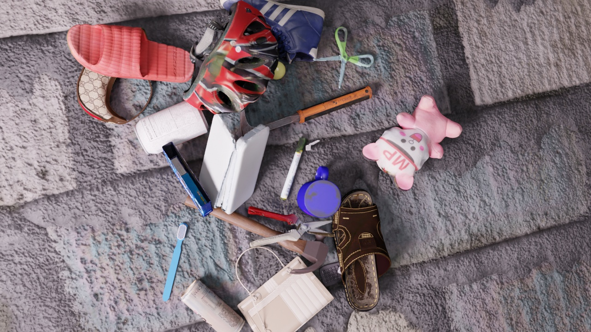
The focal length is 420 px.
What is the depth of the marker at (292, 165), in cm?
94.8
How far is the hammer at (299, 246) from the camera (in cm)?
90.9
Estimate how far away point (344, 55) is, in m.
0.949
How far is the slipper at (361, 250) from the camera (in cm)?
92.7
